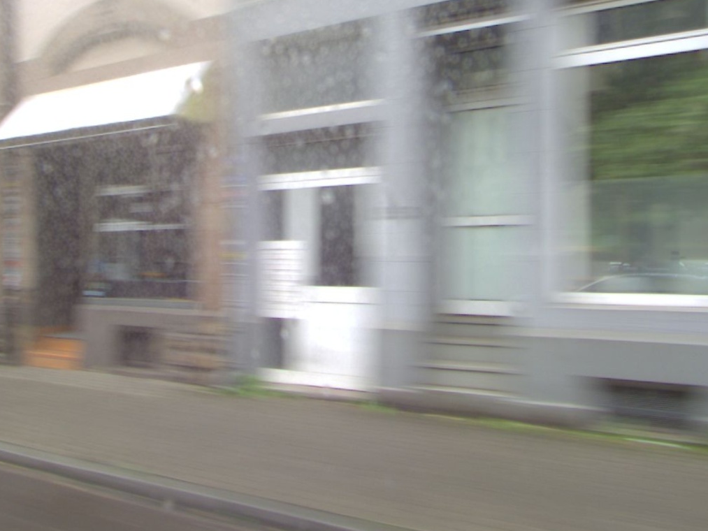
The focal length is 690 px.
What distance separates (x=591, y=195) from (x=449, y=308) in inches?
72.6

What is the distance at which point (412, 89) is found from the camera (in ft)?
21.6

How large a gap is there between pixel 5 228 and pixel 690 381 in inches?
319

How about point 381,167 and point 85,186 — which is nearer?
point 381,167

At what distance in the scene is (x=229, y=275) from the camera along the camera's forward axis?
7.53 m

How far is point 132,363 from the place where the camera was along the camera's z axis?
8204 millimetres

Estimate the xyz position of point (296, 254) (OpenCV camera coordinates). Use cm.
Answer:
(-62, -11, 733)

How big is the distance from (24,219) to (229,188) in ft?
11.3

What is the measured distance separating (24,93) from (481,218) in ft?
20.7

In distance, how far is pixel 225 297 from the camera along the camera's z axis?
24.5ft

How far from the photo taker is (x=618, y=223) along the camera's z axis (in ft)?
20.0

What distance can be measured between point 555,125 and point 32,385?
6112 mm

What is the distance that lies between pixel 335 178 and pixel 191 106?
1.78m

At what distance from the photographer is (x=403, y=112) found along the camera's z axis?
6.59 meters

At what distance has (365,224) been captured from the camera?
699cm

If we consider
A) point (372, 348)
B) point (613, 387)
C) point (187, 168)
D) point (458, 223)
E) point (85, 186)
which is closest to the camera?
point (613, 387)

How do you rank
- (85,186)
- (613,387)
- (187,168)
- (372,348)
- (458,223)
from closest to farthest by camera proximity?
(613,387) < (372,348) < (458,223) < (85,186) < (187,168)

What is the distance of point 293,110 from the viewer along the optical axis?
765 cm

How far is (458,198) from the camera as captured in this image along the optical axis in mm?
7354

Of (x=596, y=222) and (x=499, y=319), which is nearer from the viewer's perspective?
(x=596, y=222)

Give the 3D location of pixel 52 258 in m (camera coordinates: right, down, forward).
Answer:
(-4.20, -0.09, 9.17)

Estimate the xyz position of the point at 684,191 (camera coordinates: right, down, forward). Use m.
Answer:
(2.63, -0.58, 5.89)

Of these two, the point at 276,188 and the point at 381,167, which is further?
the point at 276,188
